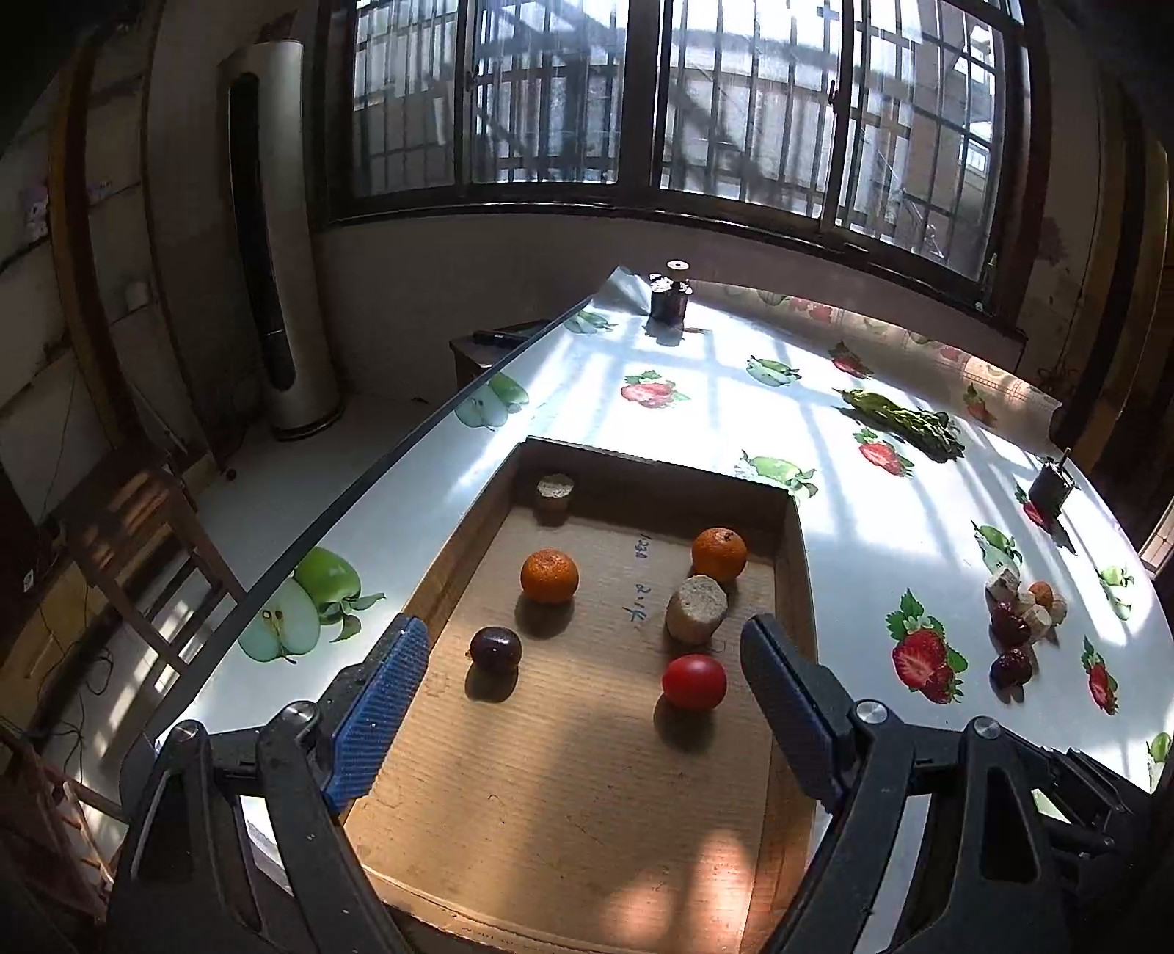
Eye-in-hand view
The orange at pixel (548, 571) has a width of 3.3 cm.
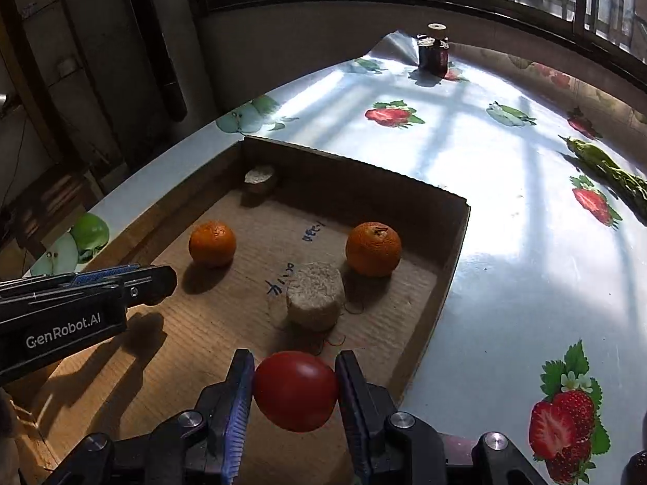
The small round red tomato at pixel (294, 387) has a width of 3.1 cm.
